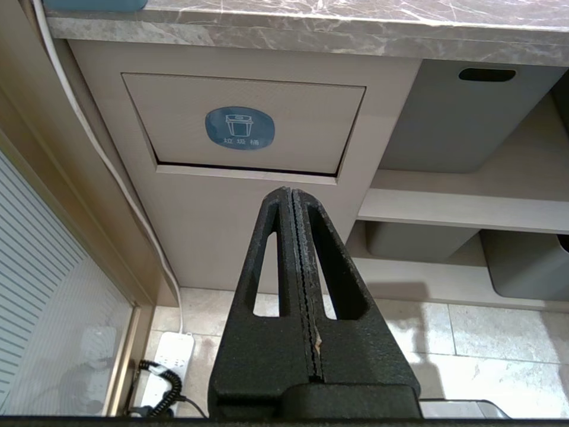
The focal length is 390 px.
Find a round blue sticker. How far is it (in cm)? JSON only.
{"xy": [239, 126], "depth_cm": 56.0}
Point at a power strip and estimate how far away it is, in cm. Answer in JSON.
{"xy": [176, 343], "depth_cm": 104.5}
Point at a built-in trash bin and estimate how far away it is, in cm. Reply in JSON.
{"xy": [553, 267], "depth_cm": 88.1}
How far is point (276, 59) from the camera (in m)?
0.440
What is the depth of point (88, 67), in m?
0.475
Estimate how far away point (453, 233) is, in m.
0.969
